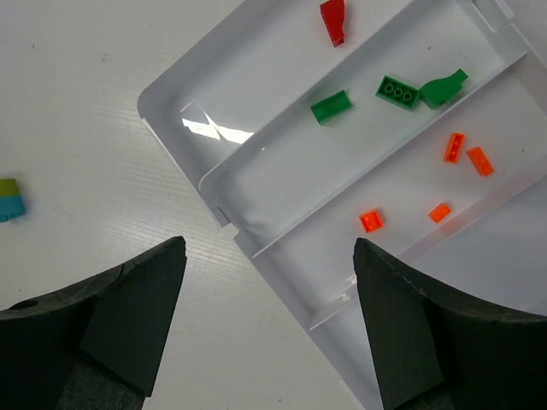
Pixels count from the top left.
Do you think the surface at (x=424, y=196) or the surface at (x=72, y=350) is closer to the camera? The surface at (x=72, y=350).
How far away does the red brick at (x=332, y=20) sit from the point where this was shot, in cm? 27.2cm.
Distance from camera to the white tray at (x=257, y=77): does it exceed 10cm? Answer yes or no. Yes.
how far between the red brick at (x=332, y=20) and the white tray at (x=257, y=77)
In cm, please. 7.8cm.
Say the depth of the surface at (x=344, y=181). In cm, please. 29.8cm.
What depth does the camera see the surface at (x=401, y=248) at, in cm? 29.6cm.
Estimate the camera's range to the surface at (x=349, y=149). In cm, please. 29.4cm.
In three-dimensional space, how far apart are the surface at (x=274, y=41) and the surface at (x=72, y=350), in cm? 28.8cm.
